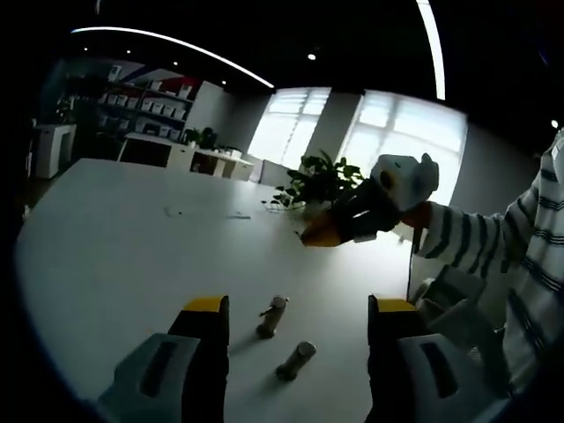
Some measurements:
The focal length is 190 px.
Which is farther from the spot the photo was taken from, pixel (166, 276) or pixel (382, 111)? pixel (382, 111)
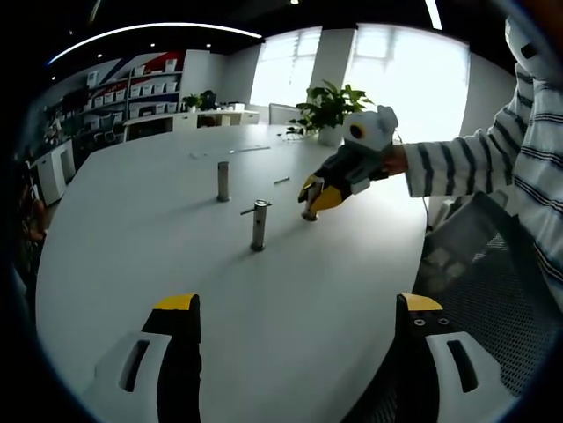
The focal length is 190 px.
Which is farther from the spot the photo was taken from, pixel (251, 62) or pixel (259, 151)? pixel (251, 62)
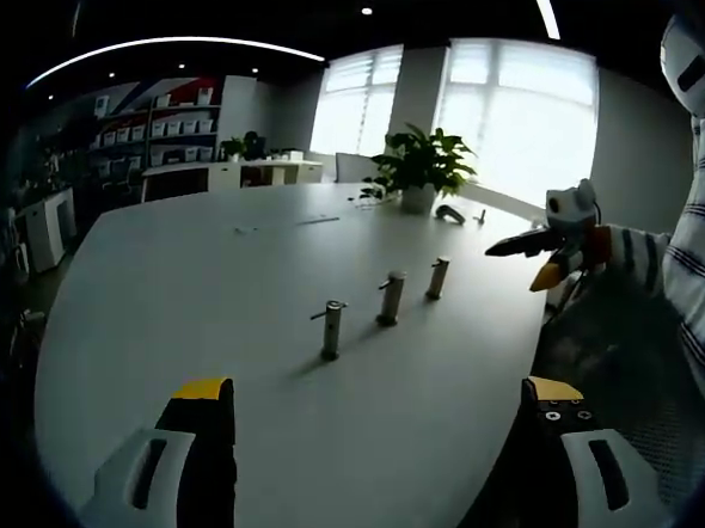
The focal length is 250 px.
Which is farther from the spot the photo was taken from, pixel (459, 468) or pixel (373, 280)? pixel (373, 280)
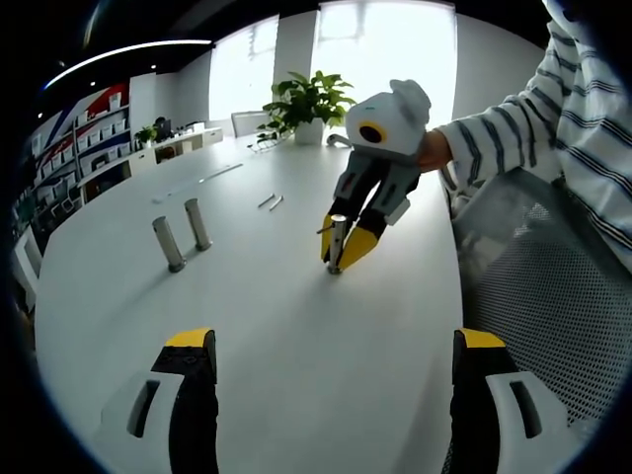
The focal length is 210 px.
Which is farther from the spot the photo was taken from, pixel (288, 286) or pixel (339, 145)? pixel (339, 145)
